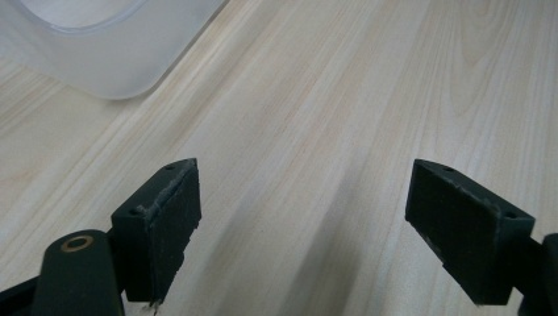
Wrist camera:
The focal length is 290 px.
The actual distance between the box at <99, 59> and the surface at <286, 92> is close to 3.5 inches.
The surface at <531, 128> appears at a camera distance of 6.2 inches.
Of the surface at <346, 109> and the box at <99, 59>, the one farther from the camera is the surface at <346, 109>.
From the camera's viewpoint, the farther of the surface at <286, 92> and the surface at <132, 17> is the surface at <286, 92>.
